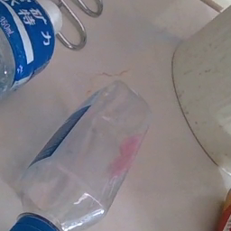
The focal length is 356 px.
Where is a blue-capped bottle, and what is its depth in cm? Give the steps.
Pixel: (77, 170)
Opposite edges: (40, 152), (108, 209)
Size in pixels = sqrt((108 - 40)^2 + (209 - 152)^2) = 89 px
Actual size: about 5.7 cm
Depth = focal length * actual size / size in pixels = 356 * 5.7 / 89 = 22.8 cm
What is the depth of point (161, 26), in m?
0.492
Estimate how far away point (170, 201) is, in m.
0.356
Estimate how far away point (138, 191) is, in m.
0.329
